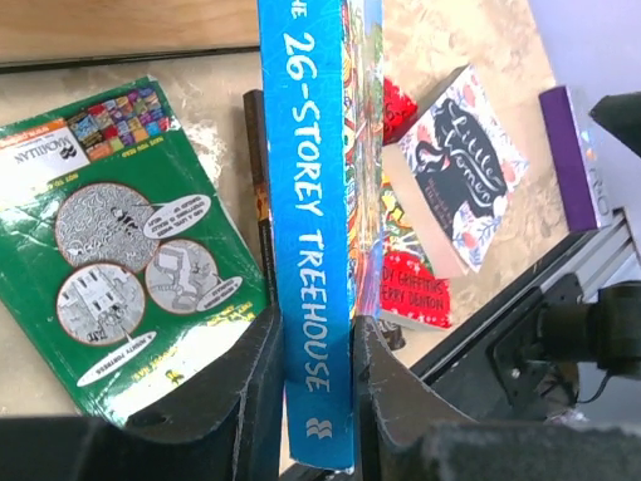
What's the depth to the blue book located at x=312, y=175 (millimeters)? Approximately 120 millimeters
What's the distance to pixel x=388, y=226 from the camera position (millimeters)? Approximately 378 millimeters
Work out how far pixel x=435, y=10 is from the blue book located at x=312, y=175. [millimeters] Approximately 487 millimeters
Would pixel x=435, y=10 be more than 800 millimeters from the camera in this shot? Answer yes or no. No
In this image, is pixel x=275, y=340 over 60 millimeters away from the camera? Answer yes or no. Yes
